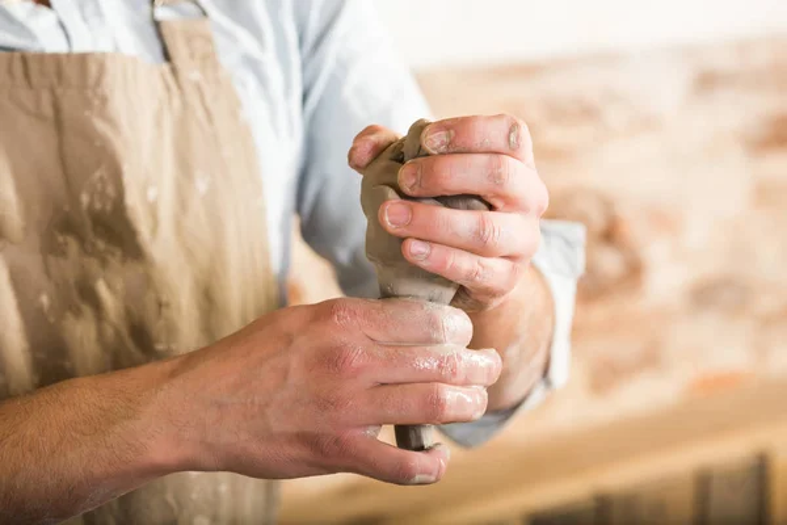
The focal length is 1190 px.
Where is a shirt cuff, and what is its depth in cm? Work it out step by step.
Pixel: (562, 289)
Opposite edges: (480, 444), (583, 226)
Span in pixels = √((583 − 480)² + (444 − 226)²) = 241 px
True span ≈ 14.1 cm
Depth = focal length × true span ÷ span in pixels = 1190 × 14.1 ÷ 241 = 69.6 cm
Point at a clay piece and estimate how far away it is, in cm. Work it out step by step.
Pixel: (390, 246)
Opposite edges: (398, 141), (419, 448)
Span in pixels = √((419 − 398)² + (448 − 141)²) = 308 px
True span ≈ 14.2 cm
Depth = focal length × true span ÷ span in pixels = 1190 × 14.2 ÷ 308 = 54.9 cm
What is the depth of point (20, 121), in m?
0.610
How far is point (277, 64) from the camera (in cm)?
68.1
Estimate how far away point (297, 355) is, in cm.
53.9
